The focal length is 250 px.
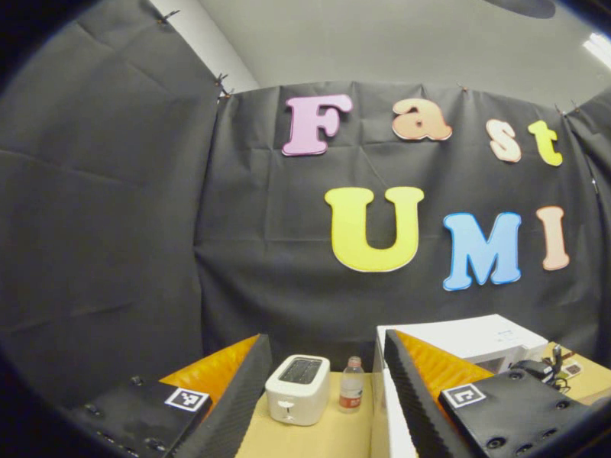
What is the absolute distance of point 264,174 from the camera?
3.049 ft

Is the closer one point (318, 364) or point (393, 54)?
point (318, 364)

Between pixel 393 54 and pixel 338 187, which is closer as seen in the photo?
pixel 338 187

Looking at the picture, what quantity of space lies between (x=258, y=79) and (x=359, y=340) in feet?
9.403

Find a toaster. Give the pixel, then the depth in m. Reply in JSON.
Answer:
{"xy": [296, 388], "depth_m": 0.464}

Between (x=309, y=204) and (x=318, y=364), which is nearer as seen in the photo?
(x=318, y=364)

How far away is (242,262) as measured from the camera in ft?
2.830

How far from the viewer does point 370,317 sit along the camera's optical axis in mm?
769

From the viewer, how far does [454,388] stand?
0.063m

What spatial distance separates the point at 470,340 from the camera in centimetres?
45.7

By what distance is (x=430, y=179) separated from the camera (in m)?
0.812

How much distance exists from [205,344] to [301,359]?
0.482m

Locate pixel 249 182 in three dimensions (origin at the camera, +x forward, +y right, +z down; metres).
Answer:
(0.923, -0.222, -0.204)

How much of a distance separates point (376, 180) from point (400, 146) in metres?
0.198

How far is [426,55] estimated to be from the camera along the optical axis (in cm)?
149.8

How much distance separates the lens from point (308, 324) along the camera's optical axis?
796 millimetres

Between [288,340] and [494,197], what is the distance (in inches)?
39.50

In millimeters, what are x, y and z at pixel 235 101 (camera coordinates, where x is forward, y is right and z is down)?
(1018, -357, -706)
